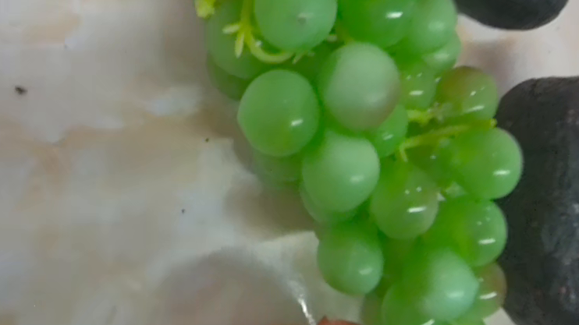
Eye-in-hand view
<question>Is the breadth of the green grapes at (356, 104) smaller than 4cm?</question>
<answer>yes</answer>
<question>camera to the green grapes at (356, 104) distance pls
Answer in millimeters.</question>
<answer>114mm</answer>
